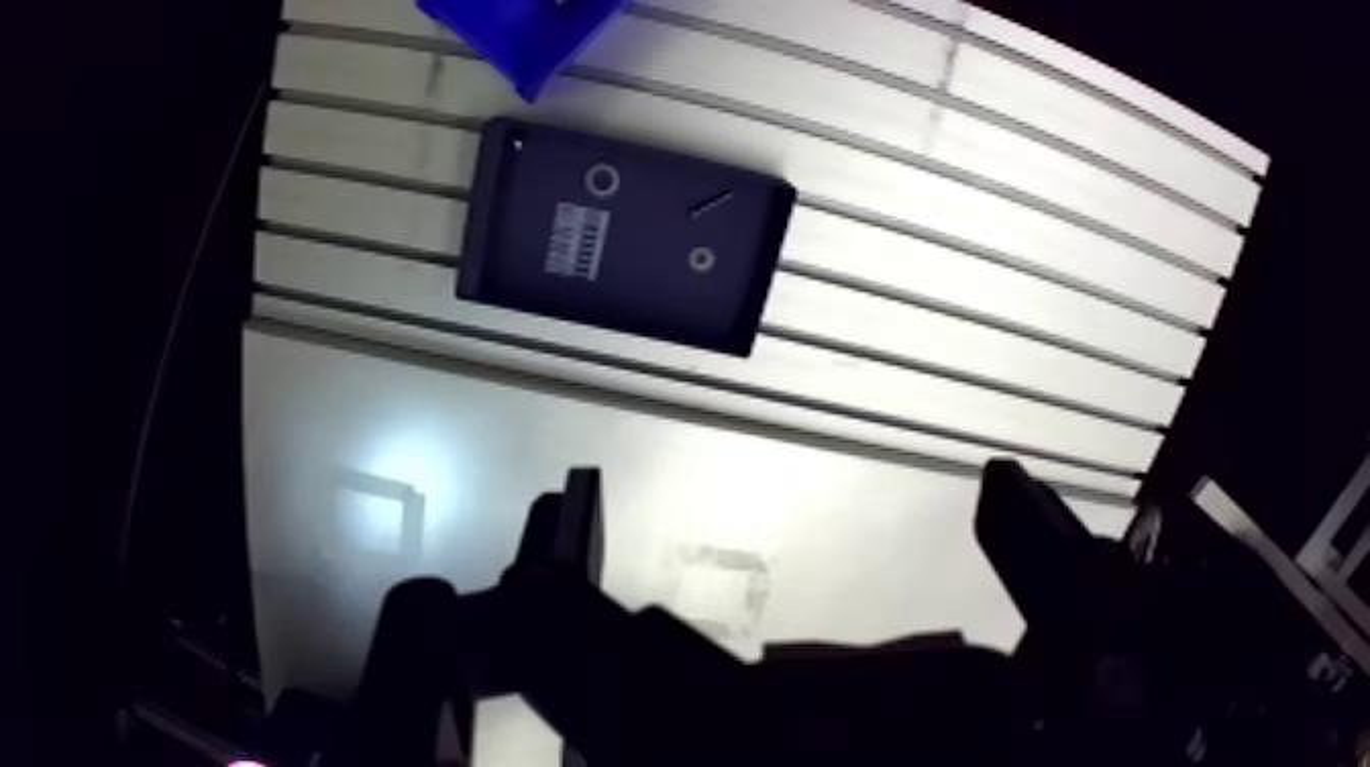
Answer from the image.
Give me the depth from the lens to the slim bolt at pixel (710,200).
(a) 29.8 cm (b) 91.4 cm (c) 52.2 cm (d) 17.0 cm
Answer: c
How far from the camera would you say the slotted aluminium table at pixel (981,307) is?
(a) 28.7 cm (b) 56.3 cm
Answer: b
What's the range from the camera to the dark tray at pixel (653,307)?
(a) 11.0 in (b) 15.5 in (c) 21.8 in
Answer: c
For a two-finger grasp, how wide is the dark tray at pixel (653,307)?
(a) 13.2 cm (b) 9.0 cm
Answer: a
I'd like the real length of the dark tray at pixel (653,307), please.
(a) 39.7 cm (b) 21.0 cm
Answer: b
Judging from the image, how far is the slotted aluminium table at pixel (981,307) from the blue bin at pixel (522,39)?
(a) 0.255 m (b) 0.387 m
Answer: b
